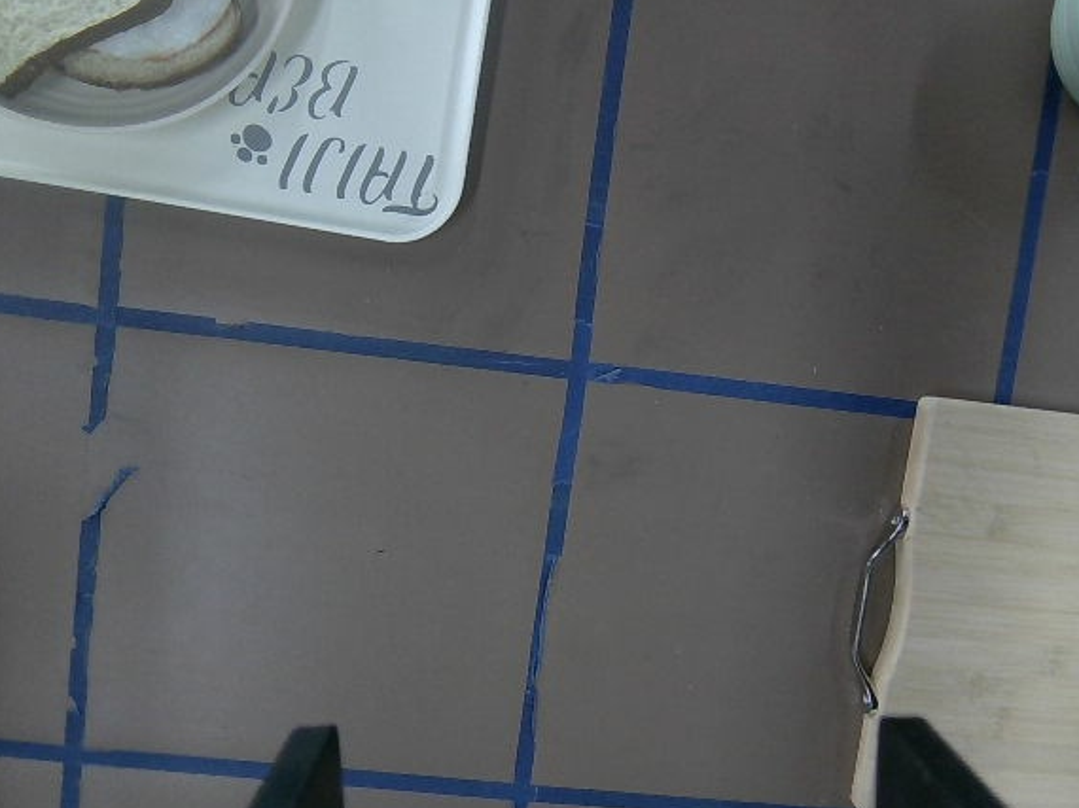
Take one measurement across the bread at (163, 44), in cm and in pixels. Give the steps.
Physical size ≈ 7.9 cm
Endpoints: (97, 84), (233, 2)
Size in pixels = √((233 - 97)² + (84 - 2)²) = 159 px
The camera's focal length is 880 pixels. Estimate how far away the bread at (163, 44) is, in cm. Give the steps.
Distance from the camera = focal length × physical size / size in pixels = 880 × 7.9 / 159 = 43.7 cm
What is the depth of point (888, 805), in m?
0.141
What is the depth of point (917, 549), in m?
0.476
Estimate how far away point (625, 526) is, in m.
0.481
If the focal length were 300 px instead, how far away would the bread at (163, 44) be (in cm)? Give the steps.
Distance from the camera = focal length × physical size / size in pixels = 300 × 7.9 / 159 = 14.9 cm
